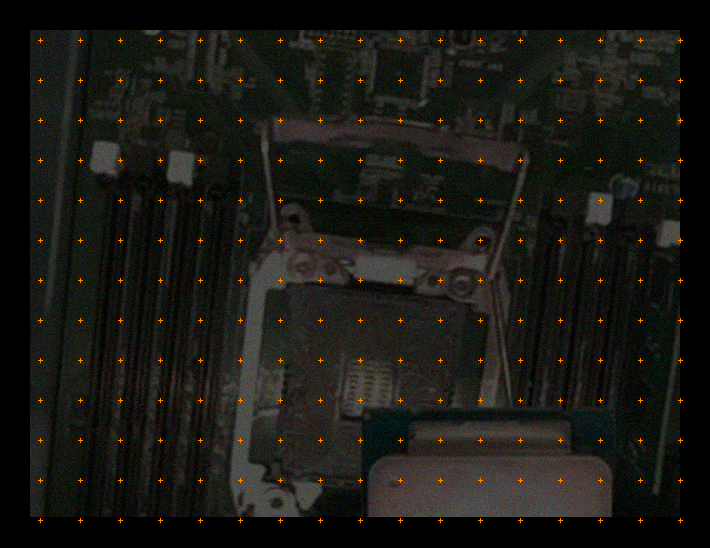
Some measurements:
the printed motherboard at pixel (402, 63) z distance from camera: 243 mm.
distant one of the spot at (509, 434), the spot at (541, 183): The spot at (541, 183).
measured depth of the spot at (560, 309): 248 mm.
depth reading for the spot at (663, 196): 244 mm.
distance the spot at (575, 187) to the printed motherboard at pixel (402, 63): 63 mm.
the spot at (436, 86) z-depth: 244 mm.
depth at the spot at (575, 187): 245 mm.
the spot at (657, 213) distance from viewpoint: 231 mm.
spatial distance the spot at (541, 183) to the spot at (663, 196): 37 mm.
